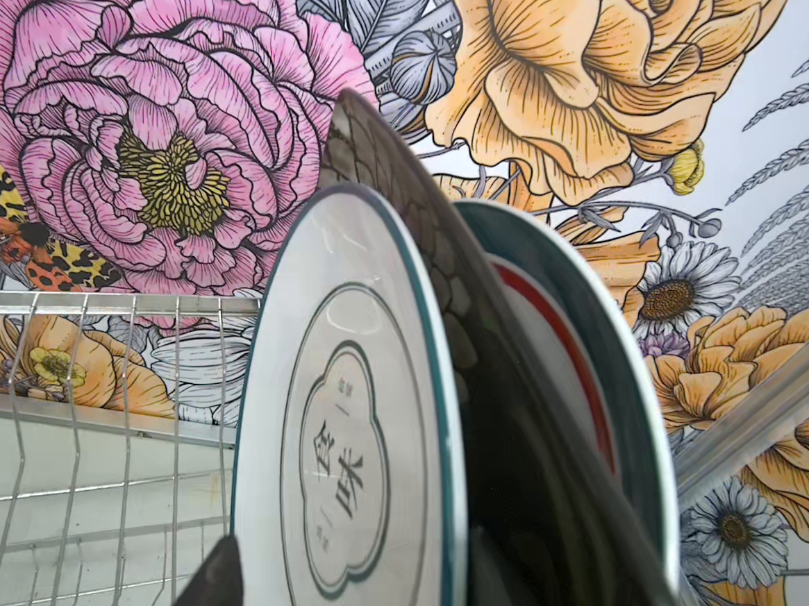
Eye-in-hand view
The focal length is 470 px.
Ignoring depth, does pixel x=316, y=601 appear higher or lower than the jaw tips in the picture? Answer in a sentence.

In the picture, pixel x=316, y=601 appears lower than the jaw tips.

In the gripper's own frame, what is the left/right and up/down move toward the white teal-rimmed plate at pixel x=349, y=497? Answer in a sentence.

The in-plane displacement from the gripper axis to the white teal-rimmed plate at pixel x=349, y=497 amounts to 0.1 centimeters to the right and 2.7 centimeters down.

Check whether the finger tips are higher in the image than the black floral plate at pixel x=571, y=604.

Yes.

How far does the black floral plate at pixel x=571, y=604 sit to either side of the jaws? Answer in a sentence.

To line the gripper up with the black floral plate at pixel x=571, y=604, it needs to move 3.4 centimeters to the right.

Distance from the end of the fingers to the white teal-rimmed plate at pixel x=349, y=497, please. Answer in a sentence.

The gap between the jaw tips and the white teal-rimmed plate at pixel x=349, y=497 is about 4.6 centimeters.

